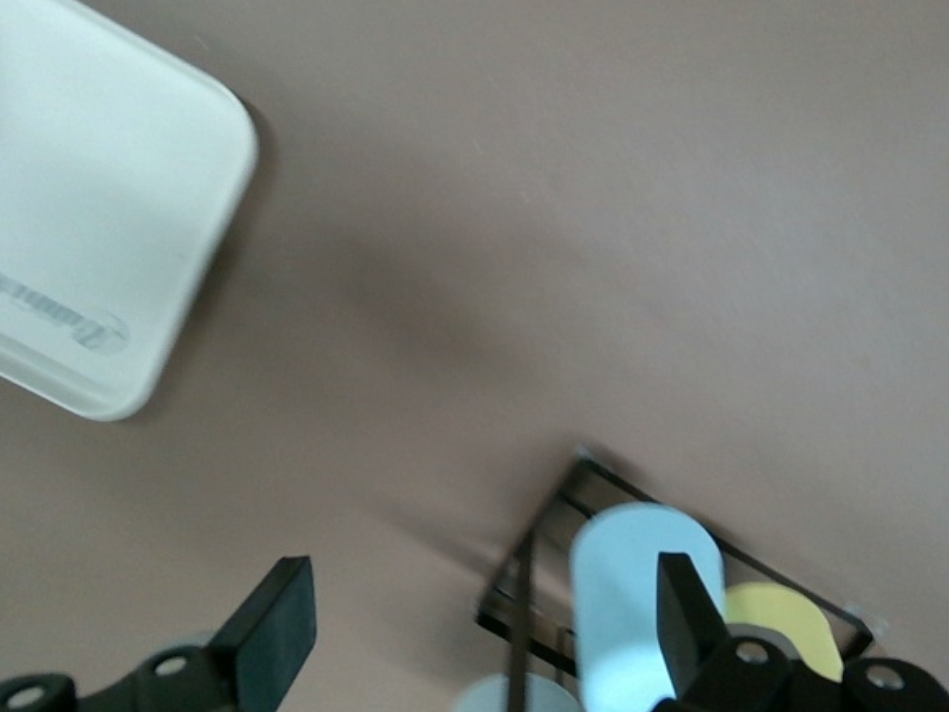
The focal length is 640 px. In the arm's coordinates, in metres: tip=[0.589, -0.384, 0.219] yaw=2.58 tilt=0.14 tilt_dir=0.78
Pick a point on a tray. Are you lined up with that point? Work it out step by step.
Tray: pixel (100, 226)
Where the gripper would land: (521, 352)
Gap right in the picture ≈ -0.249 m
Gap up in the picture ≈ 0.081 m
Picture right, in the arm's axes = (cos(yaw), sin(yaw)) = (cos(2.58), sin(2.58)) = (-0.846, 0.533)
Picture up, in the arm's axes = (-sin(yaw), cos(yaw)) = (-0.533, -0.846)
Move = gap right × picture right + gap up × picture up = -0.249 × (-0.846, 0.533) + 0.081 × (-0.533, -0.846) = (0.167, -0.201) m
New position = tip + move = (0.589, -0.384) + (0.167, -0.201) = (0.756, -0.585) m
Distance to move = √(0.167² + (-0.201)²) = 0.261 m
Lined up (within 0.02 m)? 0.261 ≥ 0.02, so no
